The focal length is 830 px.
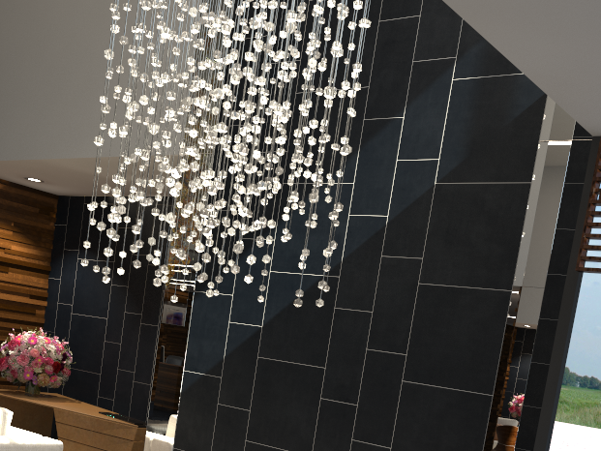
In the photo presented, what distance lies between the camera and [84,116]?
7.00 m

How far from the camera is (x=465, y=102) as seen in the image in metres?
4.93

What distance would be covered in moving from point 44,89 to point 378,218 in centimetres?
359

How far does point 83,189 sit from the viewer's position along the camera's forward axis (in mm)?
8515

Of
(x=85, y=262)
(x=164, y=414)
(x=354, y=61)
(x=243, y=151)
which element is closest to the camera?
(x=243, y=151)

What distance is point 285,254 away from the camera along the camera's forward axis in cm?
548

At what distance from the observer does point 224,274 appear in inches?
227

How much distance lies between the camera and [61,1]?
24.4ft

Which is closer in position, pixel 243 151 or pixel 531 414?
pixel 243 151

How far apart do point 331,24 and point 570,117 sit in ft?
5.68

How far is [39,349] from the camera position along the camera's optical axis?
787 cm

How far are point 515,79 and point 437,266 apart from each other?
102cm

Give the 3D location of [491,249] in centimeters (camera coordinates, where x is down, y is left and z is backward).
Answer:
(13, -102, -463)

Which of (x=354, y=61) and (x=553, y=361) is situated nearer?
(x=553, y=361)

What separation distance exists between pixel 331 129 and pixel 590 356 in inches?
85.5

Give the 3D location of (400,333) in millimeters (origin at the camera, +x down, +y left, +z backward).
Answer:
(608, -577, -4850)

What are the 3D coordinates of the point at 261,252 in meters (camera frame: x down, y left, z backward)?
(0.17, 0.25, -5.61)

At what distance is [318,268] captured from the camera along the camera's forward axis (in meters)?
5.30

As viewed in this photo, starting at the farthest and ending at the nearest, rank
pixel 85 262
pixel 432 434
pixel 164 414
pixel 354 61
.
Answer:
pixel 164 414 → pixel 354 61 → pixel 432 434 → pixel 85 262

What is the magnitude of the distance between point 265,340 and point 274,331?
0.09 metres

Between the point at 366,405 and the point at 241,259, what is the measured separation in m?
1.40

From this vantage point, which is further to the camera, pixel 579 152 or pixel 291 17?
pixel 579 152

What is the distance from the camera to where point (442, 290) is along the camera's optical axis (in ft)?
15.6
